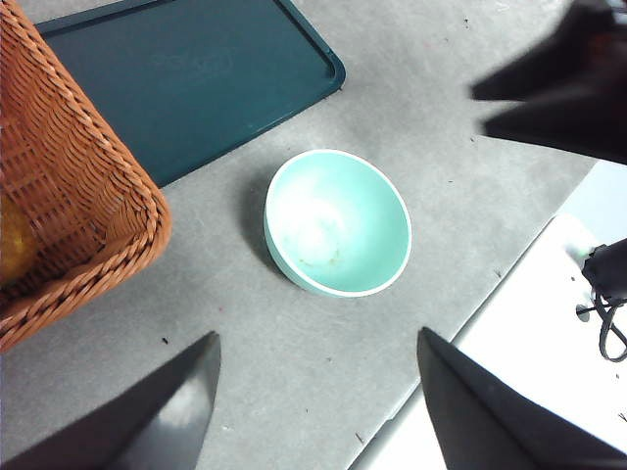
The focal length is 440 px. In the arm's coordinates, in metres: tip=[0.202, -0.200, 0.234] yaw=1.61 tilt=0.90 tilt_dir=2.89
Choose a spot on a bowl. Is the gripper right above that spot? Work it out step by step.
Bowl: pixel (339, 223)
Going straight down, the gripper lands at: (218, 420)
Offset right in the image: about 0.090 m
Offset up in the image: about 0.167 m
Image right, in the arm's axes = (cos(yaw), sin(yaw)) = (cos(1.61), sin(1.61)) = (-0.039, 0.999)
Image up, in the arm's axes = (-sin(yaw), cos(yaw)) = (-0.999, -0.039)
Move = offset right * image right + offset up * image up = 0.090 * (-0.039, 0.999) + 0.167 * (-0.999, -0.039) = (-0.170, 0.083) m
Goal = tip + move = (0.202, -0.200) + (-0.170, 0.083) = (0.032, -0.117) m
Length of the move = sqrt((-0.170)^2 + 0.083^2) = 0.189 m
Lined up (within 0.02 m)? 0.189 >= 0.02, so no
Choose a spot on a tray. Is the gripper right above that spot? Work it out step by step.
Tray: pixel (196, 78)
Going straight down, the gripper lands at: (218, 420)
Offset right in the image: about -0.051 m
Offset up in the image: about 0.278 m
Image right, in the arm's axes = (cos(yaw), sin(yaw)) = (cos(1.61), sin(1.61)) = (-0.039, 0.999)
Image up, in the arm's axes = (-sin(yaw), cos(yaw)) = (-0.999, -0.039)
Move = offset right * image right + offset up * image up = -0.051 * (-0.039, 0.999) + 0.278 * (-0.999, -0.039) = (-0.276, -0.062) m
Goal = tip + move = (0.202, -0.200) + (-0.276, -0.062) = (-0.074, -0.262) m
Length of the move = sqrt((-0.276)^2 + (-0.062)^2) = 0.283 m
Lined up (within 0.02 m)? 0.283 >= 0.02, so no
